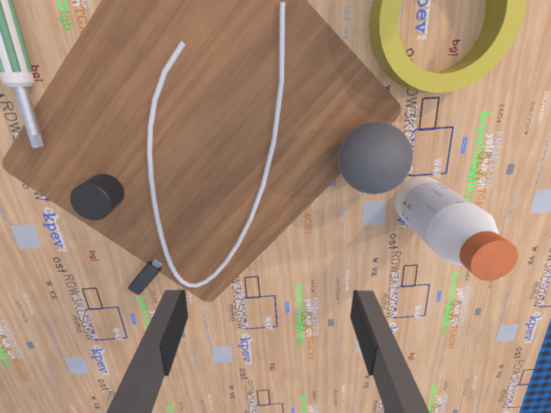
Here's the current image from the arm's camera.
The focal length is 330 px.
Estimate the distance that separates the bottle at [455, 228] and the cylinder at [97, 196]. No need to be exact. Looks like 27 centimetres.
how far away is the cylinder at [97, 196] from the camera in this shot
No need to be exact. I'd say 26 centimetres.
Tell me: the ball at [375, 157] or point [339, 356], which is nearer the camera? Pretty sure it's the ball at [375, 157].
